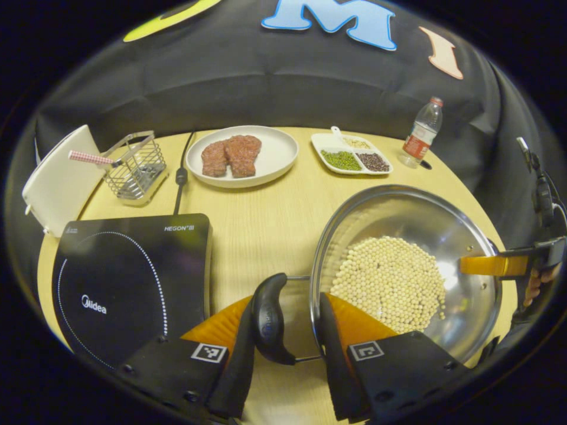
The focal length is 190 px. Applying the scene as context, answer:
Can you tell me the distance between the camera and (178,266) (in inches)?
6.02

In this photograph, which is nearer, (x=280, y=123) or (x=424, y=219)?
(x=424, y=219)

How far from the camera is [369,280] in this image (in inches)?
7.53

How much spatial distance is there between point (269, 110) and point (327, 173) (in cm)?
26.0

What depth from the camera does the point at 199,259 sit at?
0.16 metres

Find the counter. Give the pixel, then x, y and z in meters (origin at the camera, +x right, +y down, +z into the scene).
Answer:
[261, 236], at (-0.028, 0.036, 0.243)

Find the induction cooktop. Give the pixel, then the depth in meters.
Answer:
[132, 277], 0.134 meters

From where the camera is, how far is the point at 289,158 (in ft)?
1.09

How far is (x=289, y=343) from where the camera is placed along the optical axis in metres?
0.15

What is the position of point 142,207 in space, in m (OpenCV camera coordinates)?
(-0.240, -0.010, 0.257)

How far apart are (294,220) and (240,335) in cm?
19.7

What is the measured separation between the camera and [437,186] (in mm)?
365

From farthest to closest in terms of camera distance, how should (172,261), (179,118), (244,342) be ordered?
(179,118), (172,261), (244,342)

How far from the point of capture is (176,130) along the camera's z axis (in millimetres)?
416

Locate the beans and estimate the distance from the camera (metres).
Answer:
[389, 280], 0.193 metres

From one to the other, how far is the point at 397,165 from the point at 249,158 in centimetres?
35.0

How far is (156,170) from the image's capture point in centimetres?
28.9

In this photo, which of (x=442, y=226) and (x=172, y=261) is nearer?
(x=172, y=261)

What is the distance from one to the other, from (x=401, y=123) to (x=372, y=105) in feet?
0.45

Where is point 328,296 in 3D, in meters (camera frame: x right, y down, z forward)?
(0.035, 0.075, 0.133)

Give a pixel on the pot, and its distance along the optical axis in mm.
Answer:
(410, 207), 215 mm
